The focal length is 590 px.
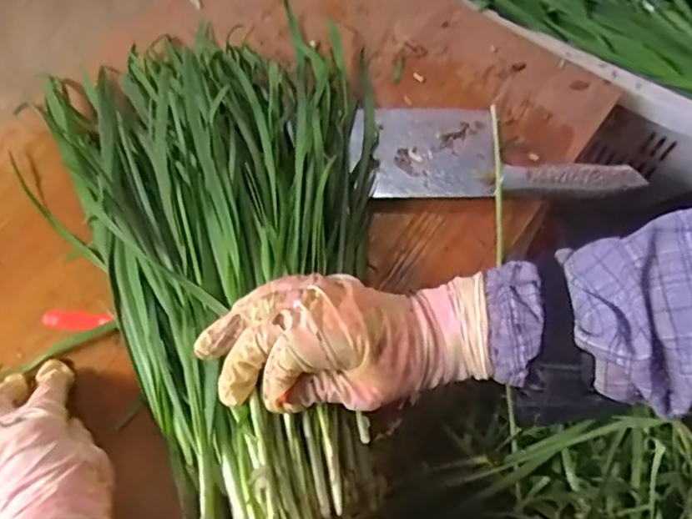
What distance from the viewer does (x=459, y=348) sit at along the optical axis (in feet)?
1.147

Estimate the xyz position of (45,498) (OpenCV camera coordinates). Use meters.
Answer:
(-0.162, 0.129, 0.314)

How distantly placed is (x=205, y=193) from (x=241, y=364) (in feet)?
0.448

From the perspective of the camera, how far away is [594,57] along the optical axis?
551mm

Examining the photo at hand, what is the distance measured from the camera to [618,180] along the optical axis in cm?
46.4

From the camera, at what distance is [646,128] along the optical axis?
57.5 cm

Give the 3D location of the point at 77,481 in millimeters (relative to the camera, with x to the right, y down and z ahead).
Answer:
(-151, 124, 328)

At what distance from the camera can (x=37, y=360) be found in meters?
0.430

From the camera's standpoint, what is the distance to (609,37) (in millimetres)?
553

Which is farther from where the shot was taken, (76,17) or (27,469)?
(76,17)

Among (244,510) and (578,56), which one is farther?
(578,56)

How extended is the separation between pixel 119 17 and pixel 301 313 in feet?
2.889

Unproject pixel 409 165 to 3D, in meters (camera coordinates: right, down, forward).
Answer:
(0.053, -0.079, 0.493)

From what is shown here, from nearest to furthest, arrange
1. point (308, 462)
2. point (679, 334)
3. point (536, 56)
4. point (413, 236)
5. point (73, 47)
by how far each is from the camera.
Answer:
1. point (679, 334)
2. point (308, 462)
3. point (413, 236)
4. point (536, 56)
5. point (73, 47)

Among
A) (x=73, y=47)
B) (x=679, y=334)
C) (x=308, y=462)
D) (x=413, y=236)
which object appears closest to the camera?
(x=679, y=334)

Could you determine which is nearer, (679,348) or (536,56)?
(679,348)

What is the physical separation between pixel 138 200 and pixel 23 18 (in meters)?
0.823

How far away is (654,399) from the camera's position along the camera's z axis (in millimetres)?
316

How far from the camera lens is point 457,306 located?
0.357 meters

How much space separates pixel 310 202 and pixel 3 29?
89.8 centimetres

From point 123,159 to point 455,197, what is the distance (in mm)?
266

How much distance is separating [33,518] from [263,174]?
0.835 feet

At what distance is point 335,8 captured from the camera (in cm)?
57.6
